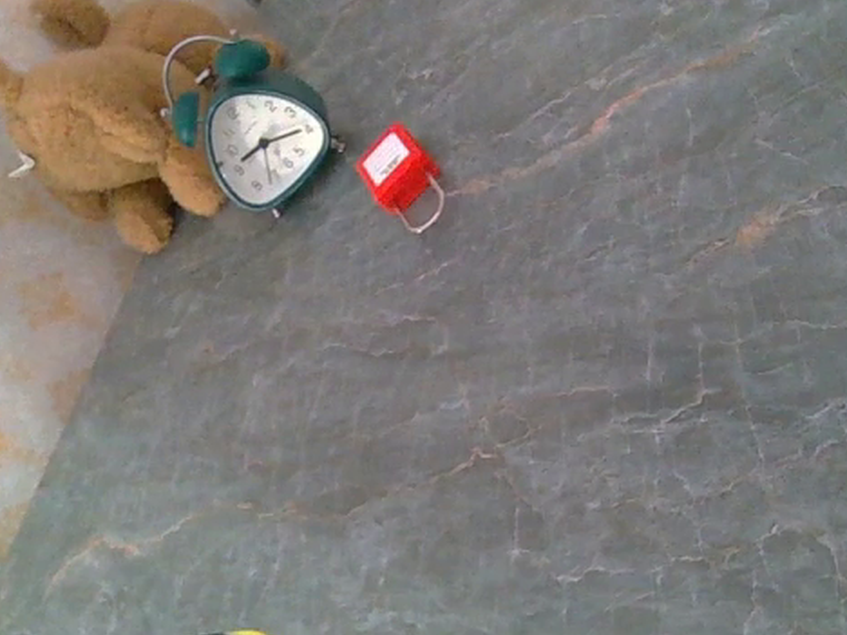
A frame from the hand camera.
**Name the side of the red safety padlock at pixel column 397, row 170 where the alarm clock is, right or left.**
left

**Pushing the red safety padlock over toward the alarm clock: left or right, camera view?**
left

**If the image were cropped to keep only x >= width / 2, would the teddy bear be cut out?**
yes

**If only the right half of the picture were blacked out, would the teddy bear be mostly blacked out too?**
no

